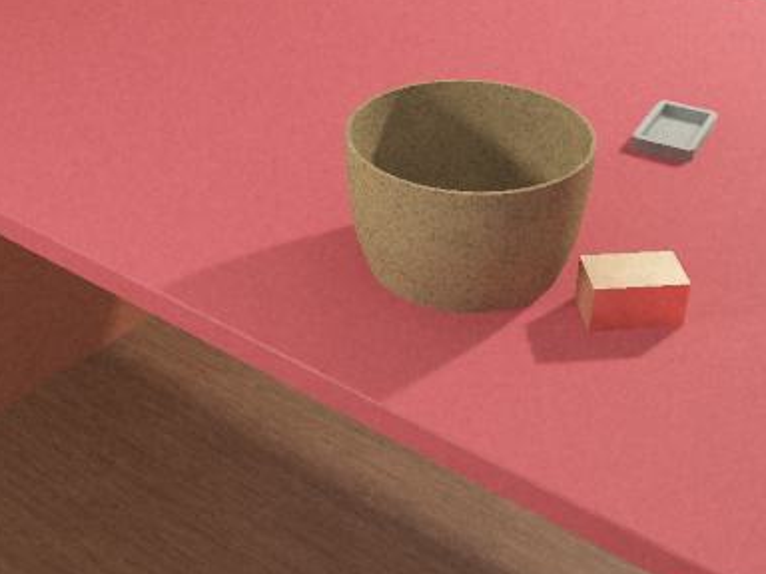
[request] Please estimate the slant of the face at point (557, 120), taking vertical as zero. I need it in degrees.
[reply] About 1 degree
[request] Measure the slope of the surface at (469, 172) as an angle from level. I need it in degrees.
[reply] About 77 degrees
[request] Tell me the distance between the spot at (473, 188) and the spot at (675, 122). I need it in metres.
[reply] About 0.300 meters
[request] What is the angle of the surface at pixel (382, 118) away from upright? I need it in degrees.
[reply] About 1 degree
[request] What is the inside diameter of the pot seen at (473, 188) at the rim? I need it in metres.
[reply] About 0.203 meters
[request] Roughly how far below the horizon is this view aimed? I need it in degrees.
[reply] About 35 degrees
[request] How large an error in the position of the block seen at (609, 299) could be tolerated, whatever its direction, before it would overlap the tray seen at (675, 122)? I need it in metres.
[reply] About 0.248 meters
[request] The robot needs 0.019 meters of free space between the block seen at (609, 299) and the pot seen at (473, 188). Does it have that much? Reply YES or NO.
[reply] NO
